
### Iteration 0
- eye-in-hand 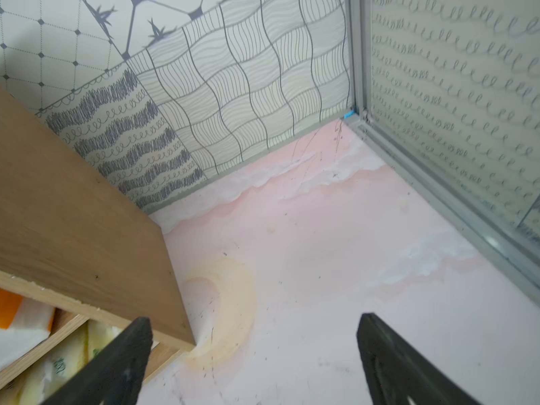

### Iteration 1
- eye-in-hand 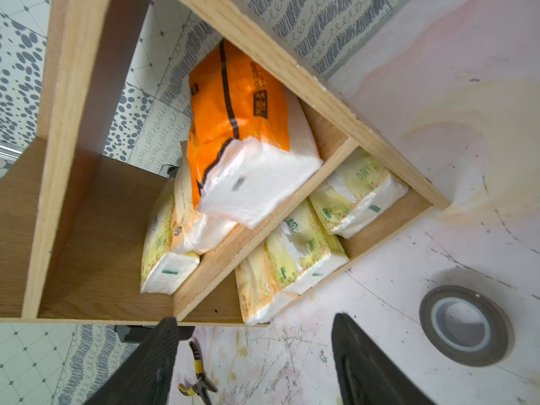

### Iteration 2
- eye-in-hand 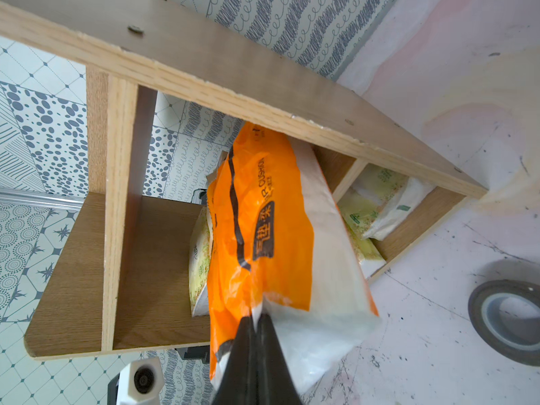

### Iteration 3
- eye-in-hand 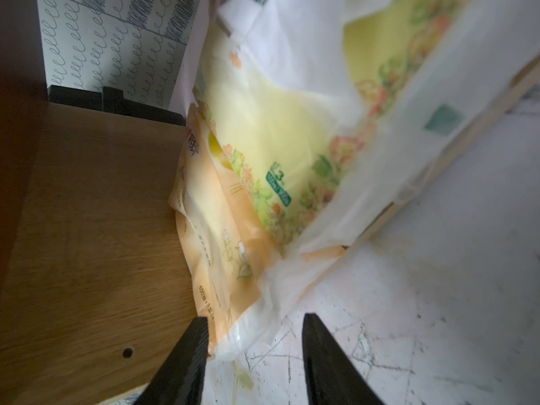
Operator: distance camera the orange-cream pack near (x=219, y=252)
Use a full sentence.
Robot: The orange-cream pack near (x=219, y=252) has a depth from the camera of 122mm.
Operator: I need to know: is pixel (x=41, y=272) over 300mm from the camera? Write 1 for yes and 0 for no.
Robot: 0
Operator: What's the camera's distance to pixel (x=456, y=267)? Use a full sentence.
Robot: In camera coordinates, pixel (x=456, y=267) has a depth of 98mm.
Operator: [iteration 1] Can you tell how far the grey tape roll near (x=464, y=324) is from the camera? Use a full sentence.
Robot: The grey tape roll near (x=464, y=324) appears at a camera distance of 220mm.
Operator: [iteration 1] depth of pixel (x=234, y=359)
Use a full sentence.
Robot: The depth of pixel (x=234, y=359) is 446mm.
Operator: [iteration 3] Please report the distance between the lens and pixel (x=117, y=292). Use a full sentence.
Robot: From where the picture was taken, pixel (x=117, y=292) is about 138mm away.
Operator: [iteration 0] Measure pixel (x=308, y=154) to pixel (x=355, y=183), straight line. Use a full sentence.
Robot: The actual distance between pixel (x=308, y=154) and pixel (x=355, y=183) is close to 120mm.
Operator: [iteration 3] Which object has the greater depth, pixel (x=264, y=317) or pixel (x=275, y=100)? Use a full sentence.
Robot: Measured from the camera, the farther of pixel (x=264, y=317) and pixel (x=275, y=100) is pixel (x=264, y=317).
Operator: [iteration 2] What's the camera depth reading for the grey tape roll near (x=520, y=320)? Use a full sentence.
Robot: The grey tape roll near (x=520, y=320) has a depth from the camera of 211mm.
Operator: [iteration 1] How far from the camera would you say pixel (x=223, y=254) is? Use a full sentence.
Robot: From the look of it, pixel (x=223, y=254) is 242mm from the camera.
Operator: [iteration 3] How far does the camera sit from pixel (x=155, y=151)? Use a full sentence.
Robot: Pixel (x=155, y=151) sits 243mm from the camera.
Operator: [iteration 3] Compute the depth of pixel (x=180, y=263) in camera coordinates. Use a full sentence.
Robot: Seen from the camera, pixel (x=180, y=263) lies at a depth of 172mm.
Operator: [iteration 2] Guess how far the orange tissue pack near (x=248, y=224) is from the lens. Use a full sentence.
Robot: The orange tissue pack near (x=248, y=224) is at a depth of 135mm.
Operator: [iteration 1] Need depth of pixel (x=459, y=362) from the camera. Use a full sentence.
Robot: Measured from the camera, pixel (x=459, y=362) is 200mm away.
